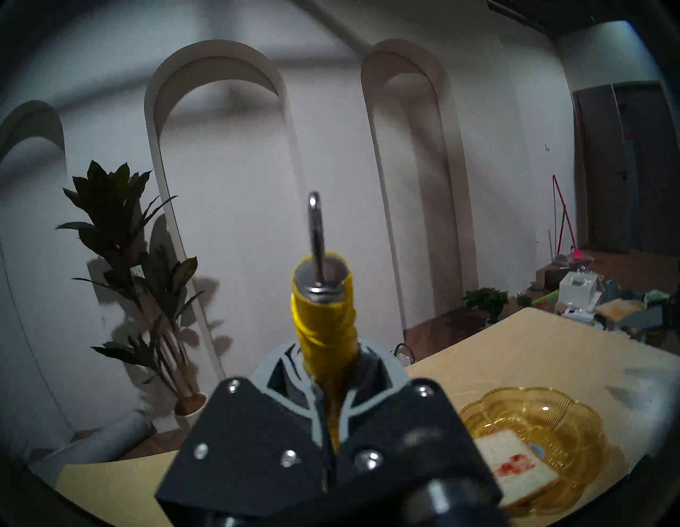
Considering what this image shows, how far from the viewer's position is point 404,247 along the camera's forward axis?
6.739 feet

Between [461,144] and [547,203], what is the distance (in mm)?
1706

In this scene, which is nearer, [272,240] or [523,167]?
[272,240]

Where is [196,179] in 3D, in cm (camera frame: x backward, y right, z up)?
(-149.5, -83.3, 49.7)

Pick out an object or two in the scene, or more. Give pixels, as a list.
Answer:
- knife [323, 320]

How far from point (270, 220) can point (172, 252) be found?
0.614m

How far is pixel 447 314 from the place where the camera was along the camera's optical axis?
226.7 cm

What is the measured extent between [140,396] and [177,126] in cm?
163.1

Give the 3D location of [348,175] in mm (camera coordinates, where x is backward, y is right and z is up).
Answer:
(-1615, 91, 547)

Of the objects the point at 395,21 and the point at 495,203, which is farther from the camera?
the point at 495,203

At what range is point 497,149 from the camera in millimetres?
2023

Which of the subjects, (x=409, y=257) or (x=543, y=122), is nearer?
(x=409, y=257)

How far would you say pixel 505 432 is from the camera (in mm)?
312

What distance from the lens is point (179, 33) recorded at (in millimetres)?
1163

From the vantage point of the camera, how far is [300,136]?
1483 mm

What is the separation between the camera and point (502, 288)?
7.330 ft

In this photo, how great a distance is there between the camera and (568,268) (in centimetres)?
235.8

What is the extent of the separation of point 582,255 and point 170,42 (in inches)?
168.78
